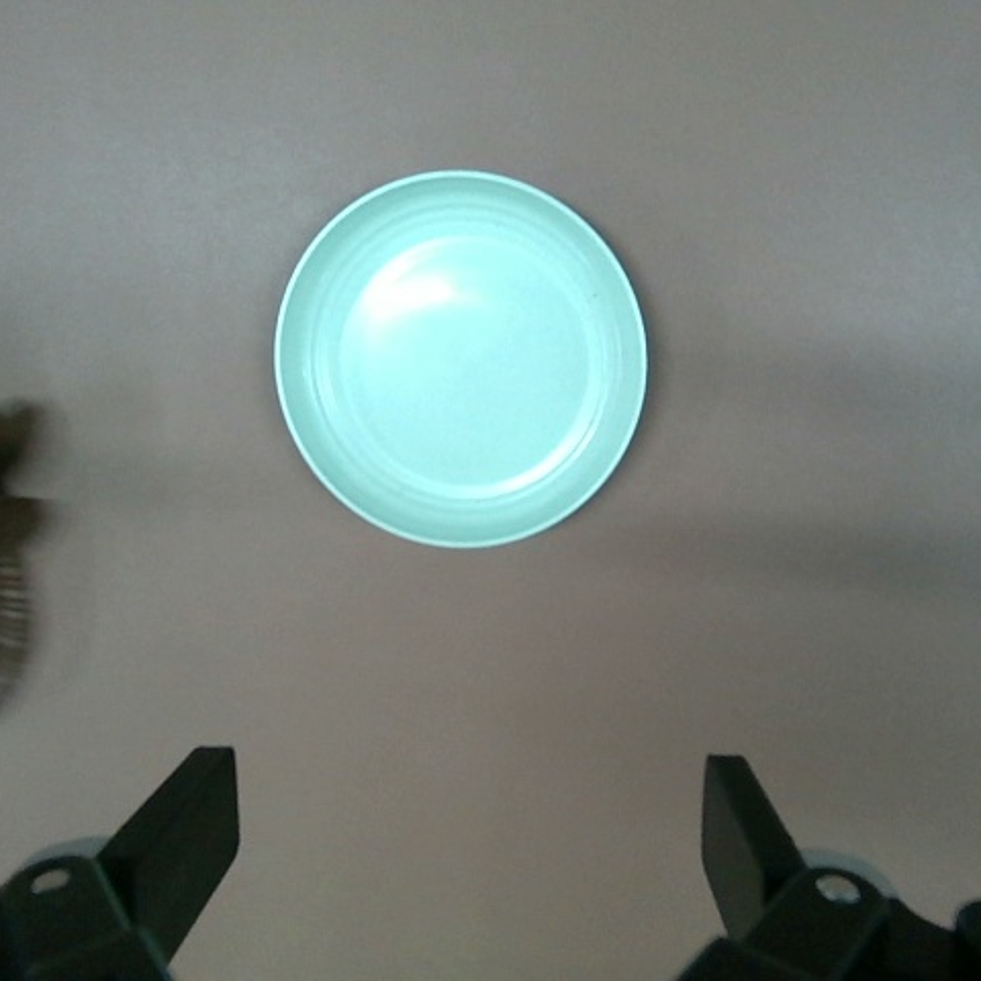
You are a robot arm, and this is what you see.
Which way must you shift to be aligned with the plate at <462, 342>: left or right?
left
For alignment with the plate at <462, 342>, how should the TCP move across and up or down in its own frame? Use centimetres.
left by 2.2 cm; up by 12.4 cm
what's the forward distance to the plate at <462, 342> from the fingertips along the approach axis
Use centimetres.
28.4 cm
